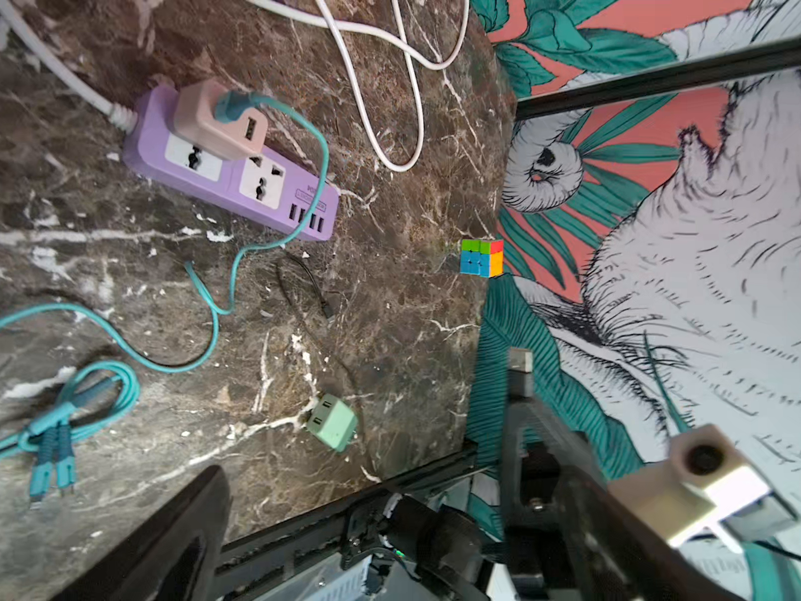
Operator: I want to add a text label beside the purple power strip on its side facing the gripper. Should it go to the left or right of the purple power strip?
Robot: Right
Operator: Gust hitting the purple power strip on its centre-facing side: would it move right or left in the photo?
Robot: Left
